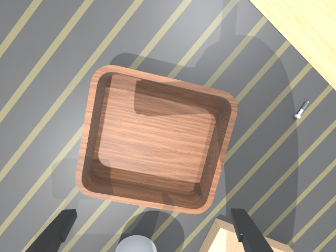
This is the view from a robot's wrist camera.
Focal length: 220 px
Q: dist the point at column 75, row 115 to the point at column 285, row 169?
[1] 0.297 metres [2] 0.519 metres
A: 1
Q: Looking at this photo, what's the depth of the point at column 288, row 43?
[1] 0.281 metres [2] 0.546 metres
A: 1
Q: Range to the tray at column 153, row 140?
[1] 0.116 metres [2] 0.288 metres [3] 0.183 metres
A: 2
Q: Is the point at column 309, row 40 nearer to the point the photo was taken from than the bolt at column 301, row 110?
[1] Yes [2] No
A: 2
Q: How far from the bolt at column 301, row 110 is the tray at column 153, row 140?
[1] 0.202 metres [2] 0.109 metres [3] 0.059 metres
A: 1
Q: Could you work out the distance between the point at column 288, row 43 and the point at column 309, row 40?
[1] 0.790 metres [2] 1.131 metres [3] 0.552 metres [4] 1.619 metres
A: 1
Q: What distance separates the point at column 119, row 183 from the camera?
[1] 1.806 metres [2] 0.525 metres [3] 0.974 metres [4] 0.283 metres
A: 4
